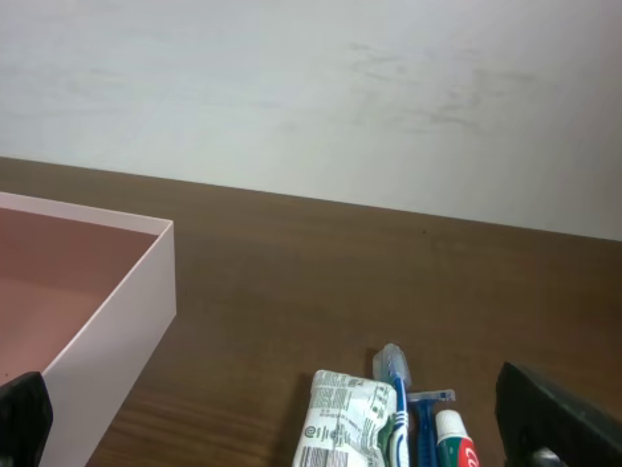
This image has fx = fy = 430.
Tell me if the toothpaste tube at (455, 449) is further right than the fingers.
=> yes
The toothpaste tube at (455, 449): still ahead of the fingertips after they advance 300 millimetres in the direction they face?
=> no
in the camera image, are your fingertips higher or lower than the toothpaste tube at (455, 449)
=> higher
